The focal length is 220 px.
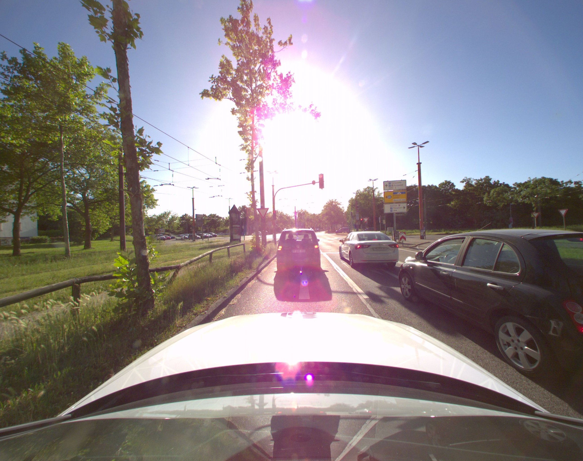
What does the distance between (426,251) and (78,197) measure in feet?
126

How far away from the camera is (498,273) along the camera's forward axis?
263 cm

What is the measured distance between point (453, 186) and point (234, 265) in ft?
250

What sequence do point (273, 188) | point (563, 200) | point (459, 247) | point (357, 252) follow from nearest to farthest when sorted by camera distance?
point (459, 247), point (357, 252), point (273, 188), point (563, 200)

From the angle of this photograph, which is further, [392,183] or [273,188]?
[273,188]

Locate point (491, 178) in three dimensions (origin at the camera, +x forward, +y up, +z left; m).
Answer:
(60.70, 13.94, -54.53)

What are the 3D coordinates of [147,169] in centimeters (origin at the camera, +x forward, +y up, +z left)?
(400, 108, 270)

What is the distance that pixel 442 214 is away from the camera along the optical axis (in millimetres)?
60168

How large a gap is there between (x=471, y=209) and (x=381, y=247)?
69.5 meters

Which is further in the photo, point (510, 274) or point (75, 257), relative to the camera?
point (75, 257)

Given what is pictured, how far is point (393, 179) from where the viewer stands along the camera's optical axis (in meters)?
22.3

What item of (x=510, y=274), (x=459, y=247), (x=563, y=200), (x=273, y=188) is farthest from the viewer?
(x=563, y=200)

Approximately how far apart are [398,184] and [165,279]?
74.9 ft

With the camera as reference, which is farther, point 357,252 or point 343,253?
point 343,253

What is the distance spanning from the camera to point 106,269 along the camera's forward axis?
8876 mm

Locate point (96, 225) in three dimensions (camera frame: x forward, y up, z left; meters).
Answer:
(32.62, 0.55, 29.74)

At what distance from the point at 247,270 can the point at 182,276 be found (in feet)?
8.45

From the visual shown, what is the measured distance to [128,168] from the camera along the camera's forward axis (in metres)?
3.60

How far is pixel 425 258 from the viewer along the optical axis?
419 centimetres

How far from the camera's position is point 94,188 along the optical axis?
24.9 metres

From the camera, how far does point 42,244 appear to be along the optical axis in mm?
32520

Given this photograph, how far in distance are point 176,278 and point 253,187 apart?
332 inches

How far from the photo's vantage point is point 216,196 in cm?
2244
